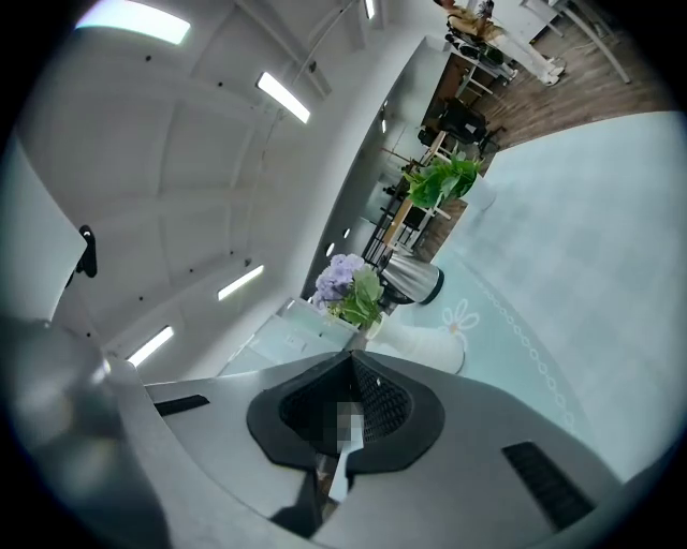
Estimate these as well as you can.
**From this vantage point, how far off is pixel x=461, y=164?**
Approximately 1.2 feet

**Tell me the distance between the camera and pixel x=263, y=193.**
Approximately 10.2 feet

**Please report the distance between the lens and pixel x=499, y=275.**
Approximately 1.0 feet

**Taking 7 feet as the threshold, is pixel x=356, y=194 beyond it from the camera?**
Yes

